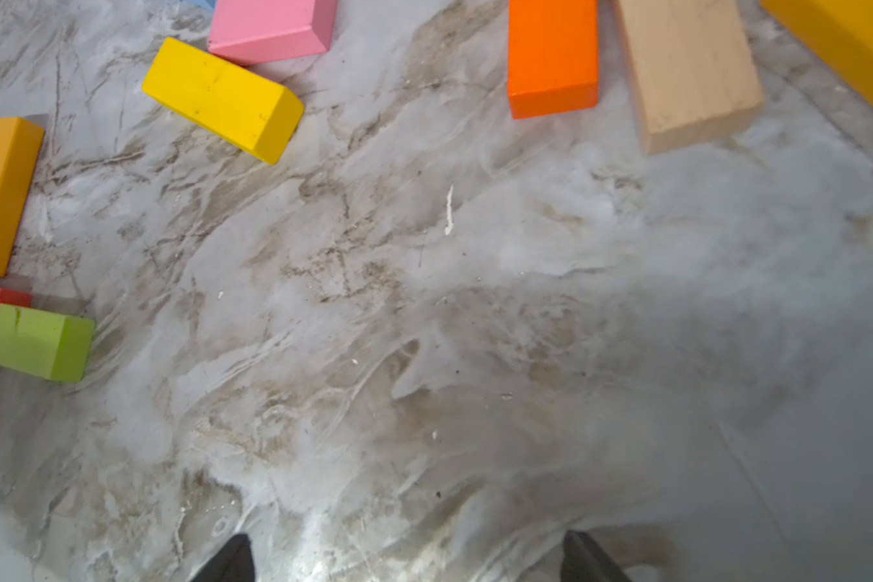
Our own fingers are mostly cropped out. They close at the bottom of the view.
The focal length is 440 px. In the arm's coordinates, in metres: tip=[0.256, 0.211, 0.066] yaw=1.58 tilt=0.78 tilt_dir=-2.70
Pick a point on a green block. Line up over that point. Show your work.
Green block: pixel (38, 342)
Where the gripper would land: (473, 511)
Gap right in the picture: about -0.215 m
Gap up in the picture: about 0.060 m
Picture right, in the arm's axes = (cos(yaw), sin(yaw)) = (cos(1.58), sin(1.58)) = (-0.009, 1.000)
Picture up, in the arm's axes = (-sin(yaw), cos(yaw)) = (-1.000, -0.009)
Move = gap right * picture right + gap up * picture up = -0.215 * (-0.009, 1.000) + 0.060 * (-1.000, -0.009) = (-0.058, -0.216) m
New position = tip + move = (0.256, 0.211) + (-0.058, -0.216) = (0.198, -0.005) m
Length of the move = sqrt((-0.058)^2 + (-0.216)^2) = 0.224 m
Lined up before the move (within 0.02 m)? 0.224 >= 0.02, so no
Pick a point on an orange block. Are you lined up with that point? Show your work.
Orange block: pixel (554, 43)
Where the gripper would land: (473, 511)
Gap right in the picture: about 0.035 m
Gap up in the picture: about 0.142 m
Picture right, in the arm's axes = (cos(yaw), sin(yaw)) = (cos(1.58), sin(1.58)) = (-0.009, 1.000)
Picture up, in the arm's axes = (-sin(yaw), cos(yaw)) = (-1.000, -0.009)
Move = gap right * picture right + gap up * picture up = 0.035 * (-0.009, 1.000) + 0.142 * (-1.000, -0.009) = (-0.142, 0.034) m
New position = tip + move = (0.256, 0.211) + (-0.142, 0.034) = (0.114, 0.245) m
Length of the move = sqrt((-0.142)^2 + 0.034^2) = 0.146 m
Lined up (within 0.02 m)? 0.146 >= 0.02, so no
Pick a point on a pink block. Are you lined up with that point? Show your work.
Pink block: pixel (270, 19)
Where the gripper would land: (473, 511)
Gap right in the picture: about -0.082 m
Gap up in the picture: about 0.189 m
Picture right, in the arm's axes = (cos(yaw), sin(yaw)) = (cos(1.58), sin(1.58)) = (-0.009, 1.000)
Picture up, in the arm's axes = (-sin(yaw), cos(yaw)) = (-1.000, -0.009)
Move = gap right * picture right + gap up * picture up = -0.082 * (-0.009, 1.000) + 0.189 * (-1.000, -0.009) = (-0.188, -0.084) m
New position = tip + move = (0.256, 0.211) + (-0.188, -0.084) = (0.068, 0.127) m
Length of the move = sqrt((-0.188)^2 + (-0.084)^2) = 0.206 m
Lined up (within 0.02 m)? 0.206 >= 0.02, so no
